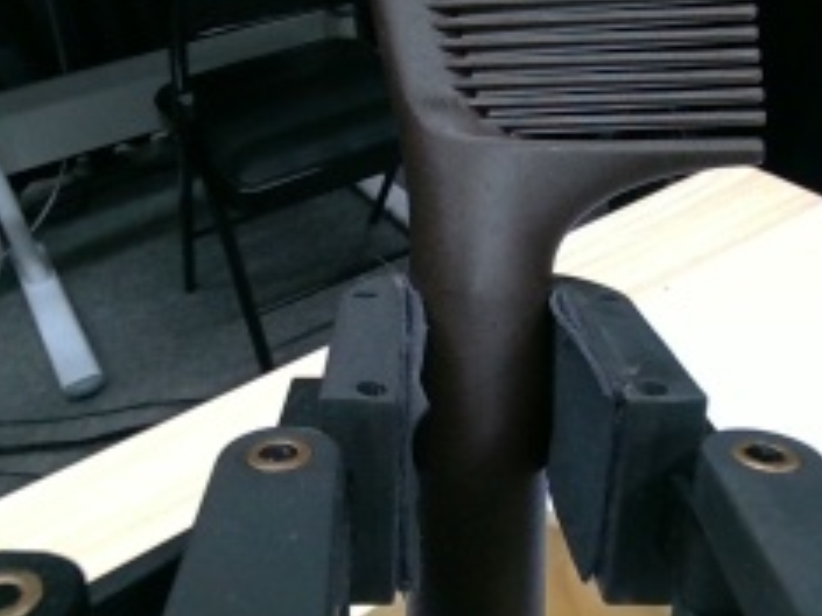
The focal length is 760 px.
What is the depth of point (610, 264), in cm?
46.4
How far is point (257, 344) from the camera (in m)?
1.198
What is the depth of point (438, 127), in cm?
9.7
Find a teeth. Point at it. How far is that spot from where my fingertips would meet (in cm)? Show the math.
Where the fingertips would meet: at (494, 353), depth ≈ 11.2 cm
Teeth: at (592, 15), depth ≈ 9.7 cm
Forward = object depth - fingertip depth = 9.7 - 11.2 = -1.5 cm
Right of the fingertips ≈ 1.1 cm
Down from the fingertips ≈ -4.3 cm
Straight-line distance = √(forward² + right² + down²) = √((-1.5)² + 1.1² + (-4.3)²) = 4.7 cm
